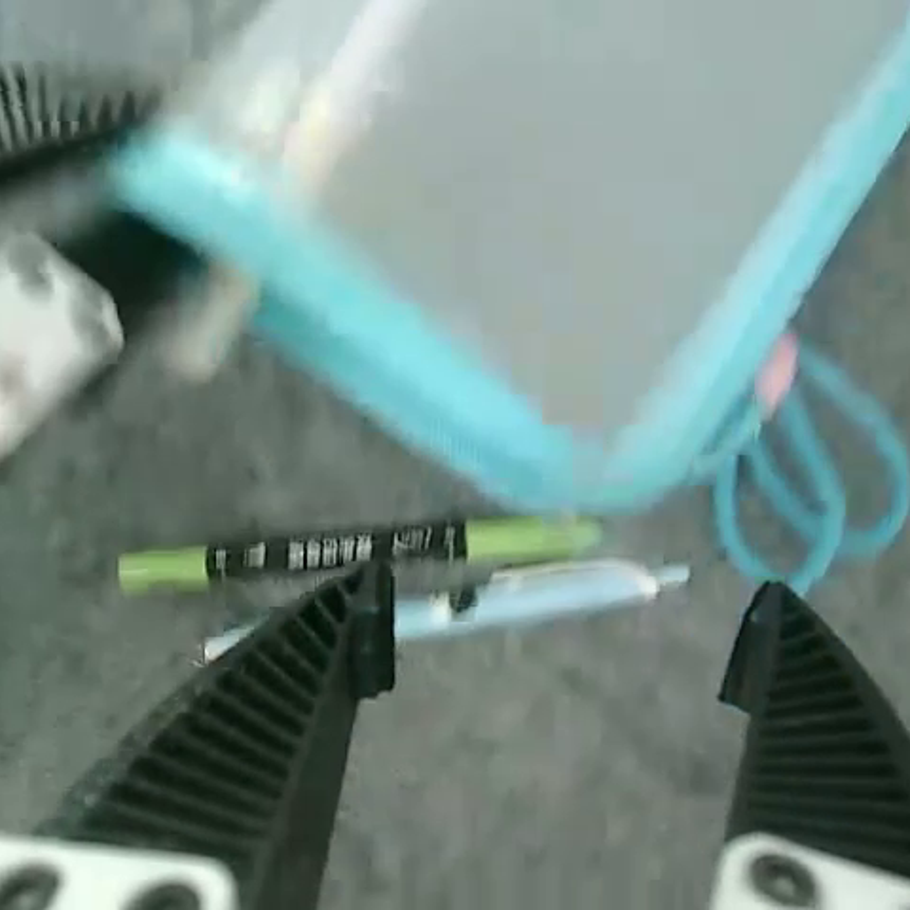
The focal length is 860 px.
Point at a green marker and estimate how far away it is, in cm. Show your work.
Pixel: (491, 539)
Opposite edges: (118, 571), (600, 533)
Size in the image = sqrt((600 - 118)^2 + (571 - 533)^2) = 483 px
True size ≈ 14.5 cm
Depth = focal length * true size / size in the image = 860 * 14.5 / 483 = 25.8 cm
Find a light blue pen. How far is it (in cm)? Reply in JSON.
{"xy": [529, 596], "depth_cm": 26.6}
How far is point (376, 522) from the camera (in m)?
0.259
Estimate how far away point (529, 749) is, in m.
0.276
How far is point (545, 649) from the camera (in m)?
0.270
